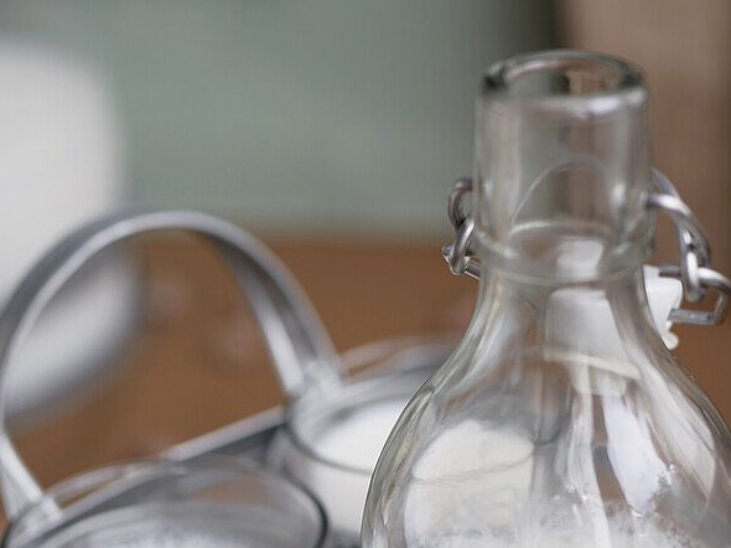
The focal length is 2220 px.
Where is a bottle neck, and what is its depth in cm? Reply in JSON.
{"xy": [563, 171], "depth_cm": 39.2}
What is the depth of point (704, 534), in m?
0.422
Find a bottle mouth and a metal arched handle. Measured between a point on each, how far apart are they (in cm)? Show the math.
Bottle mouth: at (569, 82), depth ≈ 41.1 cm
Metal arched handle: at (94, 239), depth ≈ 50.6 cm
Offset across the image ≈ 10.4 cm
Depth offset = 50.6 − 41.1 = 9.5 cm
Straight-line distance = √(offset across the image² + depth offset²) = √(10.4² + 9.5²) = 14.1 cm
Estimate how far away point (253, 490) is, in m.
0.510
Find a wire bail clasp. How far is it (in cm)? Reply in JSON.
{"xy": [654, 200], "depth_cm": 40.6}
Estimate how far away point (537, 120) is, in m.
0.387
